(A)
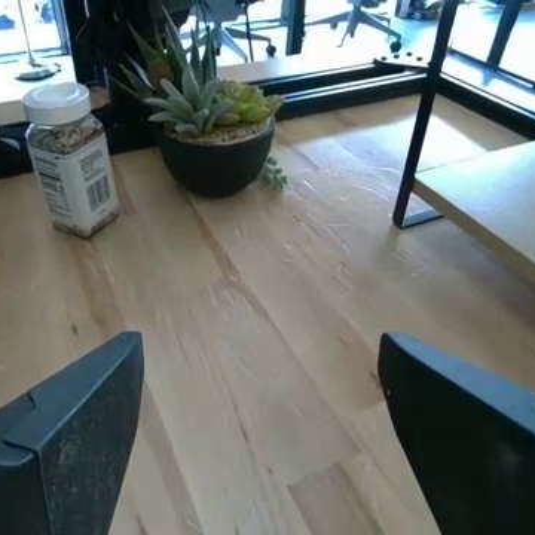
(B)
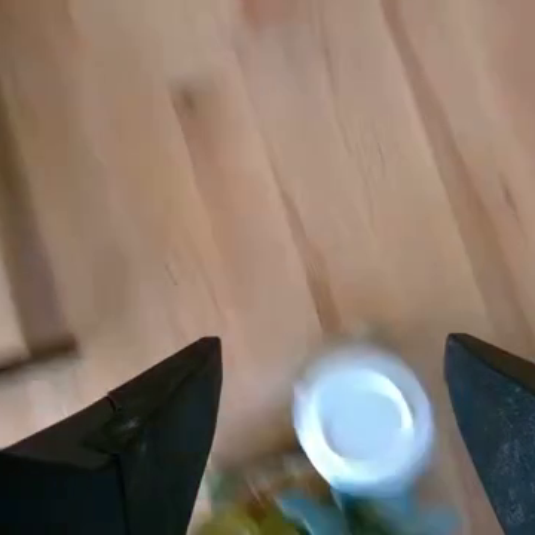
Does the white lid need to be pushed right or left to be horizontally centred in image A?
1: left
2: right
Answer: 2
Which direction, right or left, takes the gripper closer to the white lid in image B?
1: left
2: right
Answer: 2
